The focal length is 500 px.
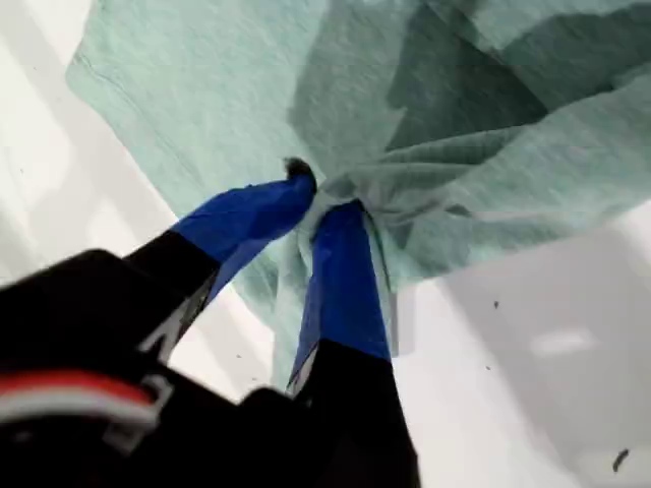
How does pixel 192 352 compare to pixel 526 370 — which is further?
pixel 192 352

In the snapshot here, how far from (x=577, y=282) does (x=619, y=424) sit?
2.23 inches

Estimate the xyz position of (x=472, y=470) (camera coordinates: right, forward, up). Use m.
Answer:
(0.068, 0.229, -0.103)

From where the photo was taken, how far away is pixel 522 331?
18.3 centimetres

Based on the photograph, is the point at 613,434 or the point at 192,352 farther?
the point at 192,352

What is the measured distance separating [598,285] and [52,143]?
316mm

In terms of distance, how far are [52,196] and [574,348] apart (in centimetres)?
33.4

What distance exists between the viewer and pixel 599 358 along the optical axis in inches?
6.70

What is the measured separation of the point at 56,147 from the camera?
1.054 ft

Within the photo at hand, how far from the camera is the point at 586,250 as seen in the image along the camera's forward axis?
0.525ft

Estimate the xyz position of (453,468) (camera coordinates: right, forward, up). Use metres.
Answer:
(0.061, 0.236, -0.105)

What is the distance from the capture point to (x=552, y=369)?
0.182 meters

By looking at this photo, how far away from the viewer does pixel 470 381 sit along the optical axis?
207 mm

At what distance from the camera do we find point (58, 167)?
1.080 ft

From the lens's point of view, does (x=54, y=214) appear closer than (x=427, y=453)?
No

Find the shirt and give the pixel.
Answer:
(489,164)

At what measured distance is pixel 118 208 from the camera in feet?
1.027
